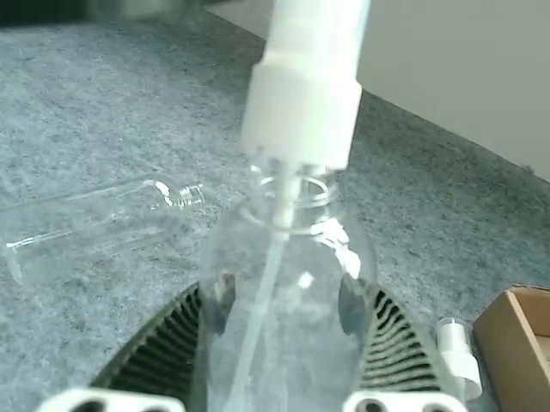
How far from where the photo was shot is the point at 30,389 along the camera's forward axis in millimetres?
179

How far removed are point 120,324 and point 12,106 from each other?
0.742 feet

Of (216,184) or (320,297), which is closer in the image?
(320,297)

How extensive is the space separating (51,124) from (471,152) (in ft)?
1.370

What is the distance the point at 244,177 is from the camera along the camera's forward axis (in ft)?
1.059

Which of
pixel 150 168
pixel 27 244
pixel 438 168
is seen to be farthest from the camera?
pixel 438 168

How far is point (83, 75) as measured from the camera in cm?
37.6

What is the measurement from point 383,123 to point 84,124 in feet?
1.003

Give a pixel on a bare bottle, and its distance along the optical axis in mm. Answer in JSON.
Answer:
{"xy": [87, 227], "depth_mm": 251}

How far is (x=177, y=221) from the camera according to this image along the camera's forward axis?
272 millimetres

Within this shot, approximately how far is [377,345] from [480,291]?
0.231 metres

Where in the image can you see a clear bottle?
(288,344)

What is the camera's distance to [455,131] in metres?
0.457

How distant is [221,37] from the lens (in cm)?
51.5

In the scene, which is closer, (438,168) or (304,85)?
(304,85)

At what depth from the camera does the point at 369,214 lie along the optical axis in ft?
1.067

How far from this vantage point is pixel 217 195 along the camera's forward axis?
0.300 metres

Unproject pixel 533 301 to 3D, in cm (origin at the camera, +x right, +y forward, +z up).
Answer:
(15.4, 24.1, -5.9)

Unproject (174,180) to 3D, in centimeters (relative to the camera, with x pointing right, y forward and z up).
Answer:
(-8.6, 30.1, 2.0)
